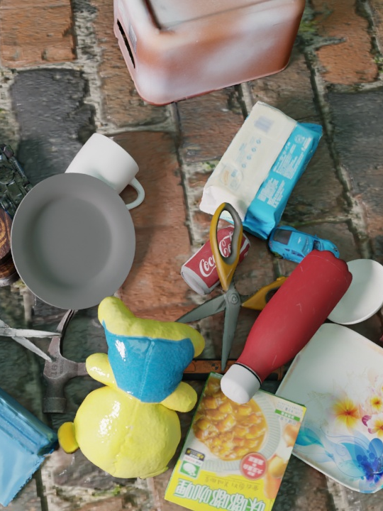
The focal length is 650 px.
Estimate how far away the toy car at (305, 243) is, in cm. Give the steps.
Opposite edges: (271, 233), (338, 257)
Actual span across the view ~ 10.4 cm
Span in pixels = sqrt((338 - 271)**2 + (257 - 233)**2) = 71 px
Depth = focal length * actual span / span in pixels = 650 * 10.4 / 71 = 95.2 cm
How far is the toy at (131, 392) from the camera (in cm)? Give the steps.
Opposite edges: (162, 320), (112, 476)
Actual span across the view ~ 19.7 cm
Span in pixels = sqrt((162 - 112)**2 + (476 - 320)**2) = 164 px
Depth = focal length * actual span / span in pixels = 650 * 19.7 / 164 = 78.1 cm
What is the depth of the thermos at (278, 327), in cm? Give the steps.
Opposite edges: (338, 258), (228, 398)
Actual span across the view ~ 23.0 cm
Span in pixels = sqrt((338 - 228)**2 + (398 - 258)**2) = 178 px
Depth = focal length * actual span / span in pixels = 650 * 23.0 / 178 = 84.0 cm
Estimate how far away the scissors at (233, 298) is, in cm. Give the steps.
Opposite edges: (228, 202), (220, 371)
Actual span across the view ~ 22.5 cm
Span in pixels = sqrt((228 - 220)**2 + (371 - 202)**2) = 169 px
Depth = focal length * actual span / span in pixels = 650 * 22.5 / 169 = 86.5 cm
